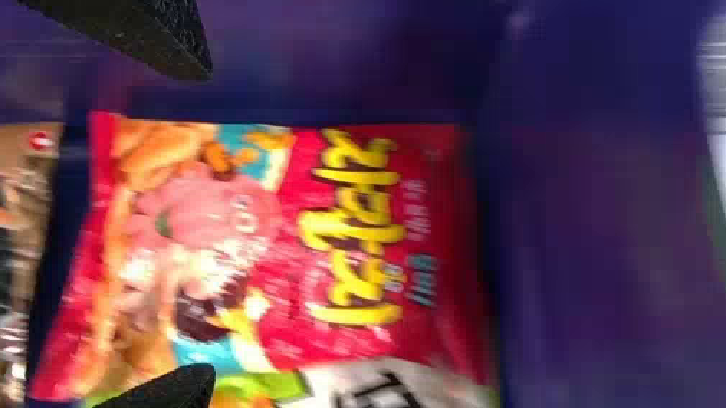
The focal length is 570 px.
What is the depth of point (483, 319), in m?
0.335
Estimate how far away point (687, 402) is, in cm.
18.2
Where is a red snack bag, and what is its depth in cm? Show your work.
Location: (245, 246)
Edges: (75, 257), (473, 241)
Span in pixels = √((473 - 75)² + (257 - 241)²) = 398 px
True span ≈ 22.7 cm
Depth = focal length × true span / span in pixels = 570 × 22.7 / 398 = 32.5 cm
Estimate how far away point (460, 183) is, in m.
0.372
